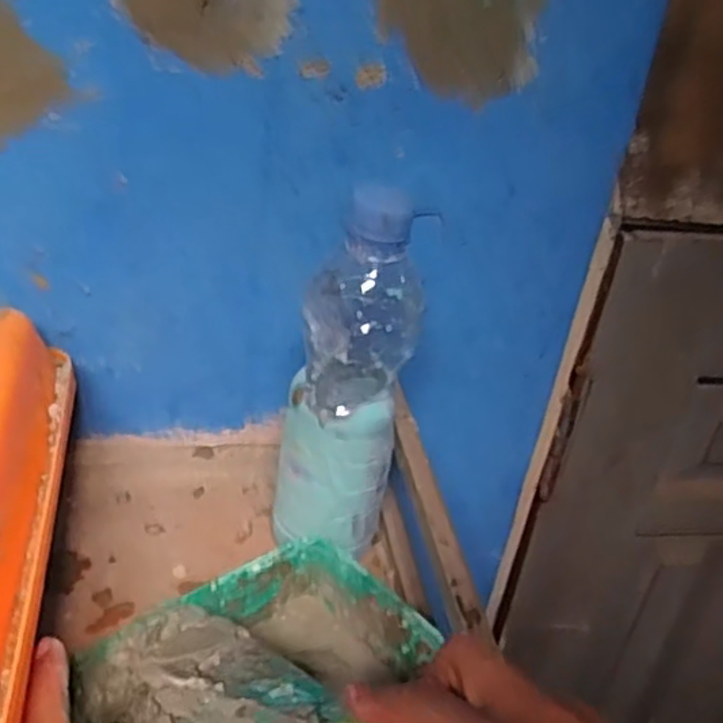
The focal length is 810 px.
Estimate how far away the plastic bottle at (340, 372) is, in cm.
44.8
